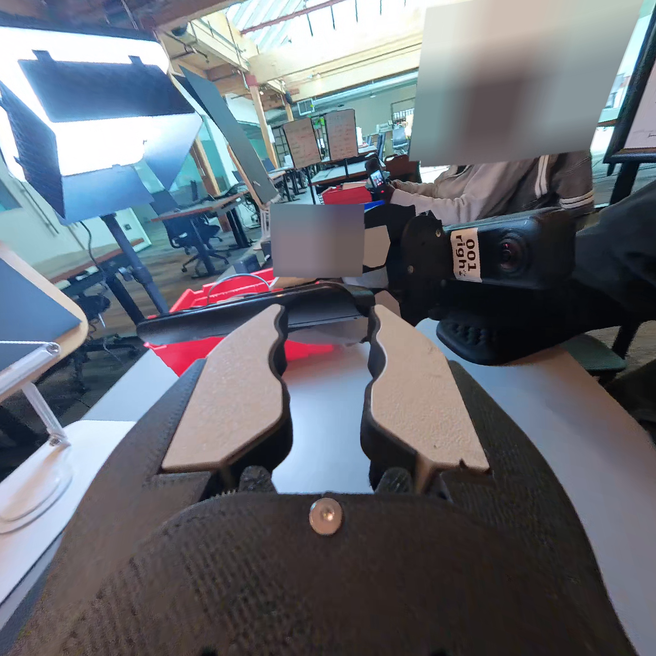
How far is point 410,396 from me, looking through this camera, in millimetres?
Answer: 79 mm
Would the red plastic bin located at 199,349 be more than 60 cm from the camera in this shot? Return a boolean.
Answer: false
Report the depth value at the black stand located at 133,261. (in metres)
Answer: 0.637 m
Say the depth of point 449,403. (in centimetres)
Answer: 7.7 cm
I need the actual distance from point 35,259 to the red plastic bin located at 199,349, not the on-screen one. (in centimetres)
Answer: 525.4 cm
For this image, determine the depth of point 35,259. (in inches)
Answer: 151.0 in
